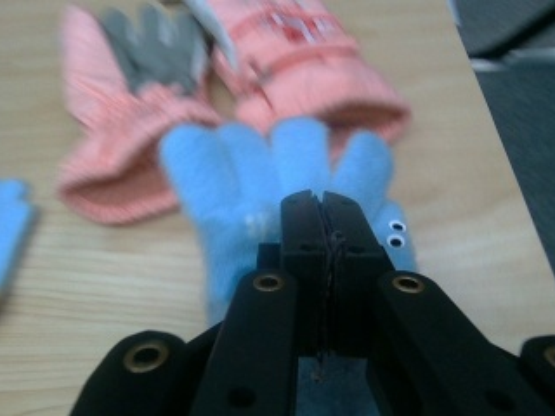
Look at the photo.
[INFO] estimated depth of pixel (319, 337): 7.8 centimetres
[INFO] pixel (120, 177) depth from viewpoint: 19.9 centimetres
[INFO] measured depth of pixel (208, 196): 11.0 centimetres
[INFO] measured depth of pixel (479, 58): 119.6 centimetres
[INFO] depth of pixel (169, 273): 19.9 centimetres
